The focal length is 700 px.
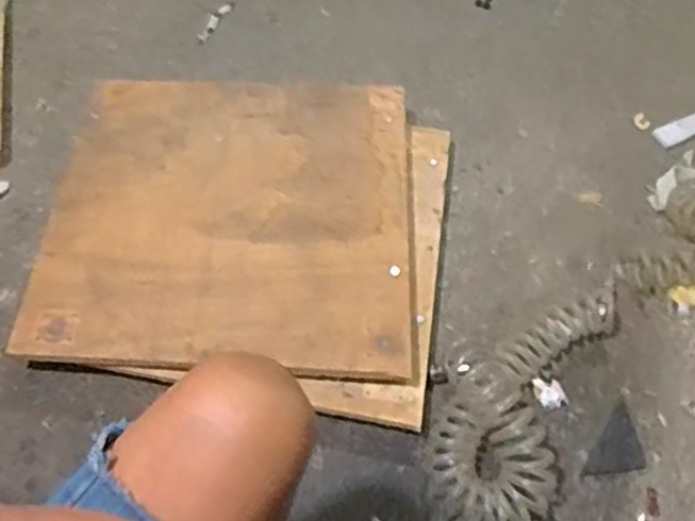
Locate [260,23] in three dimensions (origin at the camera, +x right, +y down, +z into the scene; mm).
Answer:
(-162, -437, 1259)

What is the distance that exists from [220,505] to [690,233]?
2.736ft

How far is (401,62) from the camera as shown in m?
1.25

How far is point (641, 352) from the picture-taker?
0.94m

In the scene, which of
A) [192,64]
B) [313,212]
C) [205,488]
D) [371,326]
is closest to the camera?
[205,488]

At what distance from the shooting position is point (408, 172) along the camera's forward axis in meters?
1.02

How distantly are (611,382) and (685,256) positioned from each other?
0.23m

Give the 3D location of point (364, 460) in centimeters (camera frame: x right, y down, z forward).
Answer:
(1.8, 23.3, 84.9)

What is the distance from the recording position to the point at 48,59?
116.6cm

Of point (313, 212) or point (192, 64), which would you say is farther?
point (192, 64)

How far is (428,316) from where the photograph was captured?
3.022 feet

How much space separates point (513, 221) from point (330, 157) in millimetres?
287

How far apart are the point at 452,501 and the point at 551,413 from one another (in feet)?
0.60

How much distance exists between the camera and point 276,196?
956mm

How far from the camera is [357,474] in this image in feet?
2.77

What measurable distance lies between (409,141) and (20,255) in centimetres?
58.7

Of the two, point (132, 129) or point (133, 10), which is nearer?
point (132, 129)

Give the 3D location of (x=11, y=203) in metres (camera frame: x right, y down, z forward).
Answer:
(-0.505, -0.086, 1.019)

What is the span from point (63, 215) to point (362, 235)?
0.41 m

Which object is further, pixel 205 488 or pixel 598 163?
pixel 598 163

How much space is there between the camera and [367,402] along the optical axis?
0.85 metres

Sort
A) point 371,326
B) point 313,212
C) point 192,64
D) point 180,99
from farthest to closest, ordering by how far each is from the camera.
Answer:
point 192,64 > point 180,99 > point 313,212 > point 371,326

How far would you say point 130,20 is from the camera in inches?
48.73
